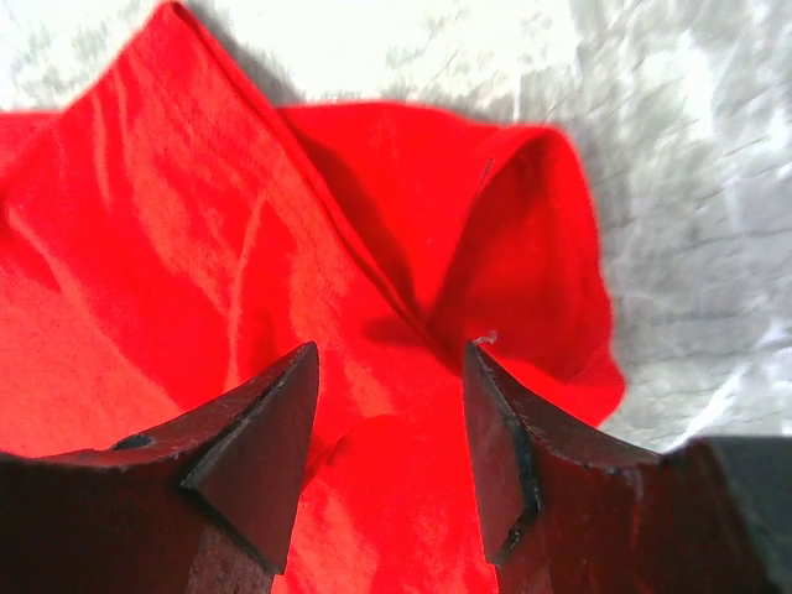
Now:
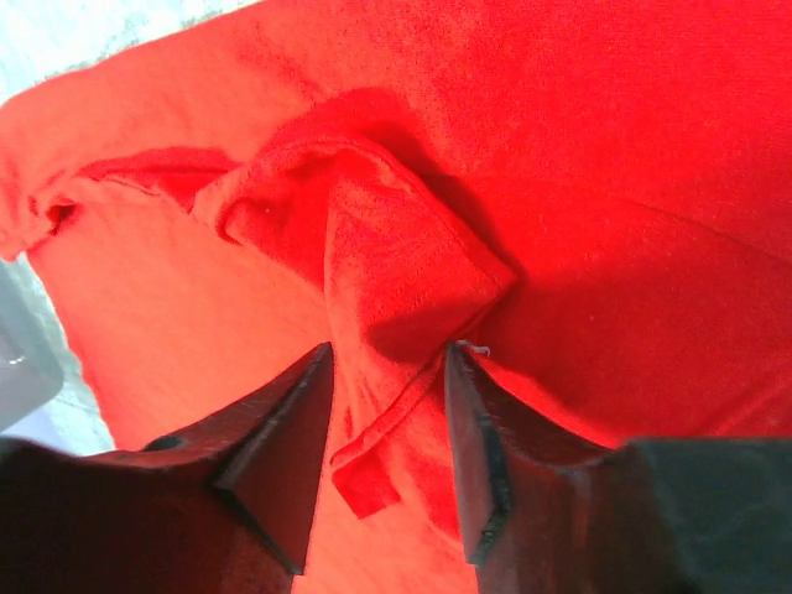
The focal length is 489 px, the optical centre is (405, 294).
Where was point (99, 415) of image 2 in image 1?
out of view
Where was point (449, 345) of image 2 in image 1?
on the gripper
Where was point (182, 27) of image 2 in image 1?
out of view
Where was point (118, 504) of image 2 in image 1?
on the gripper
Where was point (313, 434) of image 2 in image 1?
on the gripper
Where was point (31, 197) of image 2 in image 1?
out of view
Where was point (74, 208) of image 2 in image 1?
out of view
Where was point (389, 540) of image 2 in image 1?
hidden
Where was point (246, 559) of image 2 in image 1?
on the gripper
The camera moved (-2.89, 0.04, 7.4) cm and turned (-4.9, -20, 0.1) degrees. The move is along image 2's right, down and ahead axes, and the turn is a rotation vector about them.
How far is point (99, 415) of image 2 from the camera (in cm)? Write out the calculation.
Same point in image 1: out of view, so can't triangulate
Depth ≈ 51.8 cm
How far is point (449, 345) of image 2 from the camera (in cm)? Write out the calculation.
Same point in image 1: it moves with the camera, so can't triangulate
Depth ≈ 14.1 cm
